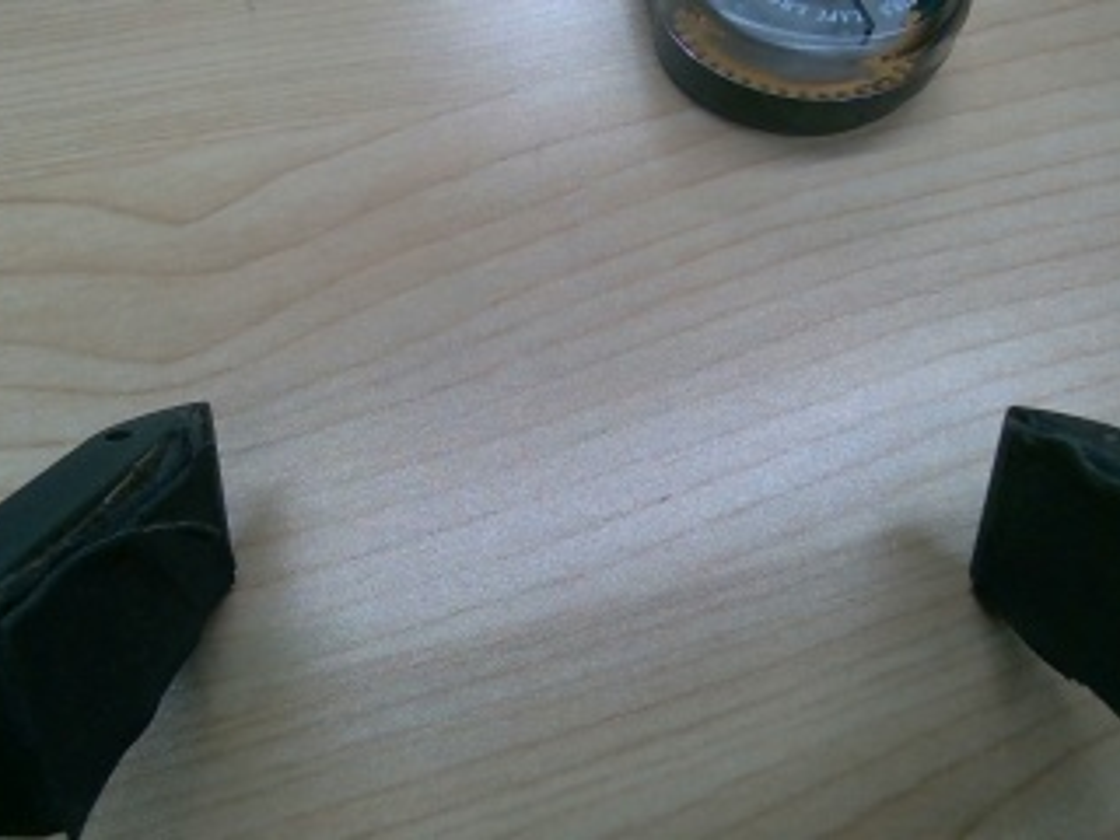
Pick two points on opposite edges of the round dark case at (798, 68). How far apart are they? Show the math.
Real span ≈ 4.4 cm
Edges: (663, 68), (936, 68)
Apparent span = 936 − 663 = 273 px
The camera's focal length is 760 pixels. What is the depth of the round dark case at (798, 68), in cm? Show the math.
Distance from the camera = focal length × real span ÷ apparent span = 760 × 4.4 ÷ 273 = 12.2 cm
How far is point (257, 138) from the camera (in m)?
0.126
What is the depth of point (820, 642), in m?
0.092
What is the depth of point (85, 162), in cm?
12.4
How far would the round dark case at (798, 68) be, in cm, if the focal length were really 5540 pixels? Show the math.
Distance from the camera = focal length × real span ÷ apparent span = 5540 × 4.4 ÷ 273 = 89.3 cm
